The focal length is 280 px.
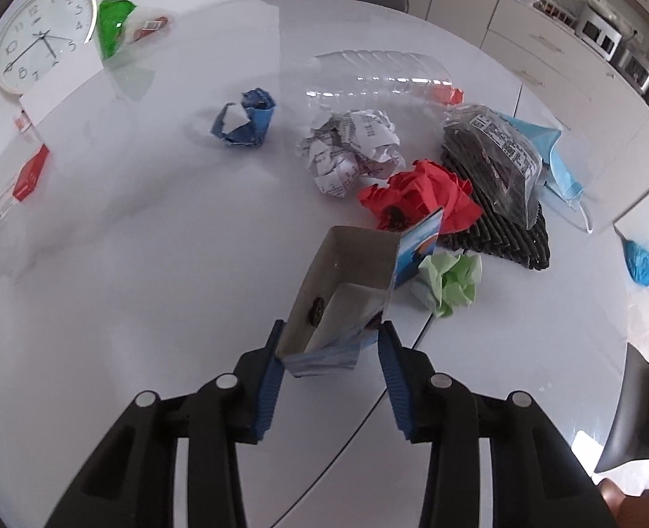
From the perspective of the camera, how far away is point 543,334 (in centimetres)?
15.1

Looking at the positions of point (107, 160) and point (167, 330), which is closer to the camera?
point (167, 330)

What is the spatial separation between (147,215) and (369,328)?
176mm

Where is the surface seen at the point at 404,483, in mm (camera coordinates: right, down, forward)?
(44, 123, 114)

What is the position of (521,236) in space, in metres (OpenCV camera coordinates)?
(0.144, -0.021, 0.165)

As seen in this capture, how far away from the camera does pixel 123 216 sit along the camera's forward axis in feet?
0.567

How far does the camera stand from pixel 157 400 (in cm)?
6.6

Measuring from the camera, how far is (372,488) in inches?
4.44

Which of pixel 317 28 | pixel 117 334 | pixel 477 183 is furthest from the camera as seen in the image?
pixel 317 28

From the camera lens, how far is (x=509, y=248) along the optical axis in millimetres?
164

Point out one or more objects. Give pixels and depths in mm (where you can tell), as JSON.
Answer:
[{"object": "opened cardboard carton", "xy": [346, 278], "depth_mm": 150}, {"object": "clear bottle", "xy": [373, 80]}, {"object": "blue paper wad", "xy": [258, 124], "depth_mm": 189}, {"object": "green paper ball", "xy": [454, 282], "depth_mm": 137}, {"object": "red-and-white box", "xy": [23, 184]}, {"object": "black ribbed mat", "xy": [499, 237], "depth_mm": 163}]

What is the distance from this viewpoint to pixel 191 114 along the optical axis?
0.224m

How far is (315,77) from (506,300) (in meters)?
0.220

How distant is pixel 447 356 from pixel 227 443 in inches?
5.21

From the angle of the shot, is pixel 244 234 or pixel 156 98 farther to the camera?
pixel 156 98

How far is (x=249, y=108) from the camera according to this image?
18.2 centimetres

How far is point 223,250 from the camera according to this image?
16.5cm

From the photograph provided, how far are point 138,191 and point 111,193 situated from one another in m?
0.034
